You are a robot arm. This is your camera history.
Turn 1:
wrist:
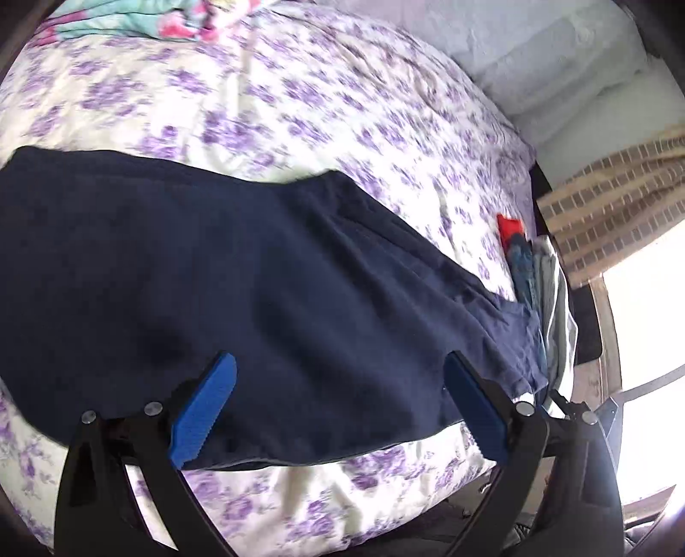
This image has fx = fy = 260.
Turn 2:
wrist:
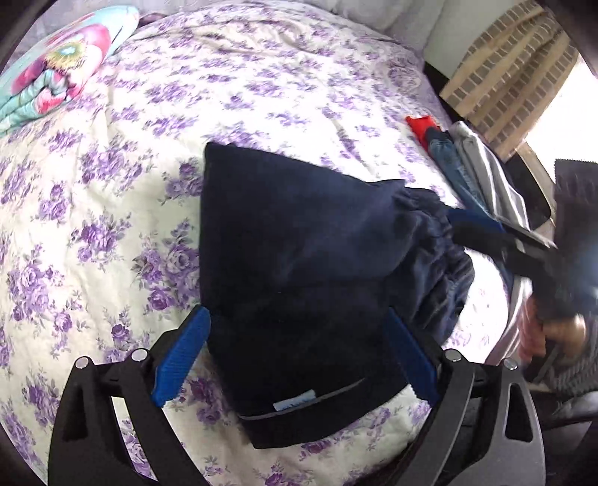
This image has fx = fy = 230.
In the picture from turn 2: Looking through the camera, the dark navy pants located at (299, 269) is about 15.4 centimeters away.
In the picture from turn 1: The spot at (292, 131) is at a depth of 26.6 centimeters.
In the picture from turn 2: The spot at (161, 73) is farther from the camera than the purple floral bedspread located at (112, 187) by 10.8 centimeters.
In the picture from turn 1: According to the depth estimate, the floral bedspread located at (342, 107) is 34.5 centimeters from the camera.
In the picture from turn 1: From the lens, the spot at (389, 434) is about 17.6 centimeters away.
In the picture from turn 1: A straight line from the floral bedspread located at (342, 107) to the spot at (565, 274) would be 89.9 centimeters long.
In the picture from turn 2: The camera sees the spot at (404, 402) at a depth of 16.5 centimeters.
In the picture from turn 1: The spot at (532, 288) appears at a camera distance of 45.6 centimeters.
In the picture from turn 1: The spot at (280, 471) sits 15.3 centimeters from the camera.
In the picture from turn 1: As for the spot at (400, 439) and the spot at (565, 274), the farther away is the spot at (565, 274).
